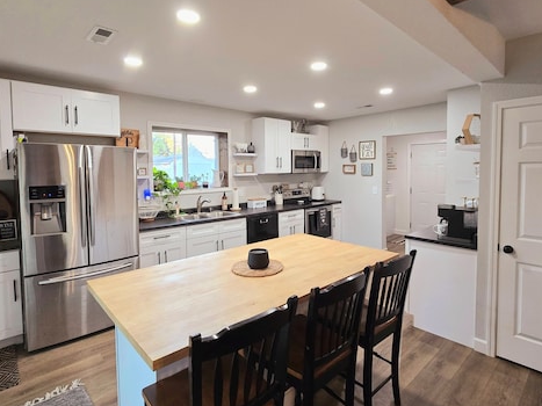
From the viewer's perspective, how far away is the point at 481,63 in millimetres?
1915

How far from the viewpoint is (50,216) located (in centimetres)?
274

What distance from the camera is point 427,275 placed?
9.16 ft

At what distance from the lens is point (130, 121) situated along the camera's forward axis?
3.72 m

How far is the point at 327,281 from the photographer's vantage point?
5.81 ft

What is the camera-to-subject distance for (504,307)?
2.38 metres

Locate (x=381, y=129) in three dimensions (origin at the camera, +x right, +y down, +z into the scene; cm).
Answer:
(185, -125, 493)

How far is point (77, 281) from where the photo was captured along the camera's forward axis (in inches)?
113

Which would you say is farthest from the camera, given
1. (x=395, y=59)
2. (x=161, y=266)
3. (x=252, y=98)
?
(x=252, y=98)

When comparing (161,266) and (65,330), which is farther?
(65,330)

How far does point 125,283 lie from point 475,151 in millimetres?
3604

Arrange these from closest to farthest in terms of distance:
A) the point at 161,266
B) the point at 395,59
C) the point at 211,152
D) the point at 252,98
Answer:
the point at 161,266 < the point at 395,59 < the point at 252,98 < the point at 211,152

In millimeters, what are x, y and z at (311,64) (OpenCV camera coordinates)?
(363, -1228, 2576)

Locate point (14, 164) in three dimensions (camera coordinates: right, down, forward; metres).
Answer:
(-2.21, -0.36, 2.76)

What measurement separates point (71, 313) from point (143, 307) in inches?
74.4

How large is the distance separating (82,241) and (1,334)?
92 cm

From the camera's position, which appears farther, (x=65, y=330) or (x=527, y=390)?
(x=65, y=330)

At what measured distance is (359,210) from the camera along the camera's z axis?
543 centimetres

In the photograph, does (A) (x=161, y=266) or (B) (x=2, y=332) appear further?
(B) (x=2, y=332)

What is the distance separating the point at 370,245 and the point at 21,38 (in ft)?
16.6

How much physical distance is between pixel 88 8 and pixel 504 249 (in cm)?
322

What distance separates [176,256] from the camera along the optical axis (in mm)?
3611

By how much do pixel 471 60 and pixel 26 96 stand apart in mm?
3613
